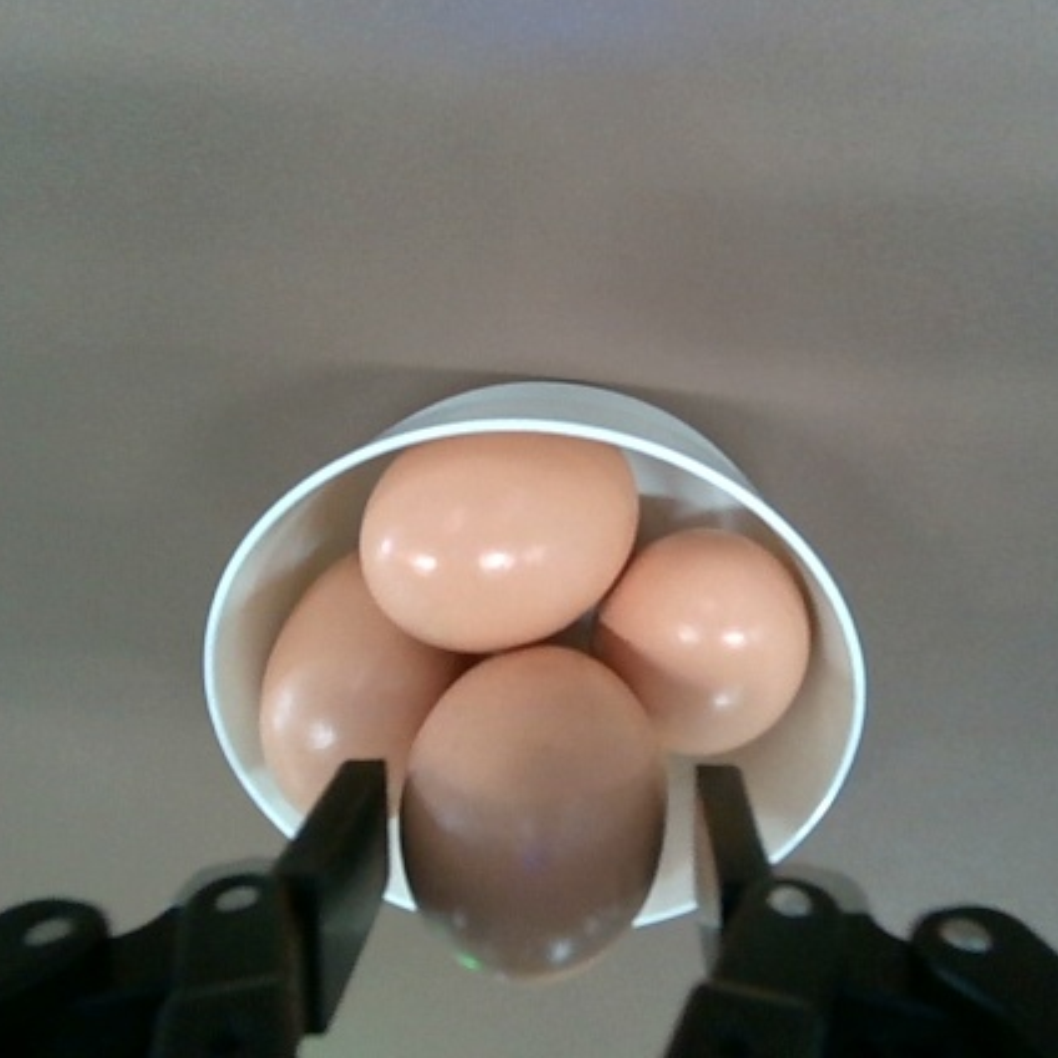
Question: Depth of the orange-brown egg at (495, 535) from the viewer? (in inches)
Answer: The depth is 6.2 inches.

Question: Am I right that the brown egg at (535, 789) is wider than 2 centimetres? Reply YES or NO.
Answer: YES

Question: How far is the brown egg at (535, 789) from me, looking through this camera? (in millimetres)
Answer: The camera is 141 millimetres from the brown egg at (535, 789).

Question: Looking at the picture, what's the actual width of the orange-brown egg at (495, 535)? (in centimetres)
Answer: 4.7 centimetres or so.

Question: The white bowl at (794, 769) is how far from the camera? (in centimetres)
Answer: The camera is 18.9 centimetres from the white bowl at (794, 769).

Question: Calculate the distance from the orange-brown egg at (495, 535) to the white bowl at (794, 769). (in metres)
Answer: roughly 0.080 metres

